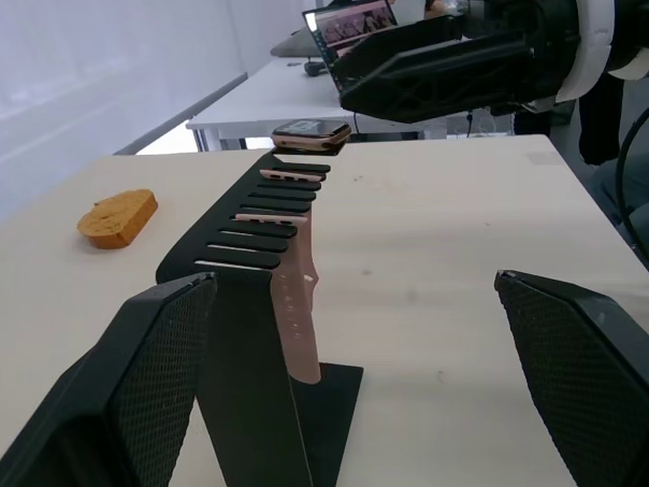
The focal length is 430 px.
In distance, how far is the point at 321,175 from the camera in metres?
0.179

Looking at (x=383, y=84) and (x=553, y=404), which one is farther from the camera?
(x=383, y=84)

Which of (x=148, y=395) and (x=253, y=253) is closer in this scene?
(x=148, y=395)

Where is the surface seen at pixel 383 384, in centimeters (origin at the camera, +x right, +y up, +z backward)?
(4.2, -10.2, -30.3)

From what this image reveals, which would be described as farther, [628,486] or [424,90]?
[424,90]

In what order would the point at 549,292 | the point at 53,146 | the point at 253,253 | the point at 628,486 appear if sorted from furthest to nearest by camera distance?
the point at 53,146 > the point at 253,253 > the point at 549,292 > the point at 628,486

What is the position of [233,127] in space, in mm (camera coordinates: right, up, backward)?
(-224, 284, -1035)

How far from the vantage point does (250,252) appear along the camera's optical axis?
0.146 metres

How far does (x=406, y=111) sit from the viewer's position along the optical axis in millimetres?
179

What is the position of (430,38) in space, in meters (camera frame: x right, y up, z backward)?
(0.056, 0.108, -0.222)

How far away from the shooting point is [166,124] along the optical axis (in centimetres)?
115.6

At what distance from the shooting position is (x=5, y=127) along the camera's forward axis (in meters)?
0.765

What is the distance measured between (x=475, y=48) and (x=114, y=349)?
0.561 feet

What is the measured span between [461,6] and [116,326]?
0.736ft

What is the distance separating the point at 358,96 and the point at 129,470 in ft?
0.513

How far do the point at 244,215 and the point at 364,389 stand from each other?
0.190 metres

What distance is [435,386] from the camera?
0.296 m

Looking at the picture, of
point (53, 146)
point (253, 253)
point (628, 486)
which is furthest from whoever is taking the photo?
point (53, 146)

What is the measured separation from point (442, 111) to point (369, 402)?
20.2cm

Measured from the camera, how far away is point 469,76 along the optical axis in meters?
0.173

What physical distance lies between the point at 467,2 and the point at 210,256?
177mm

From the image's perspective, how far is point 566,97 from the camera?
0.188 meters

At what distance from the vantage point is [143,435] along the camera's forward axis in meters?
0.063
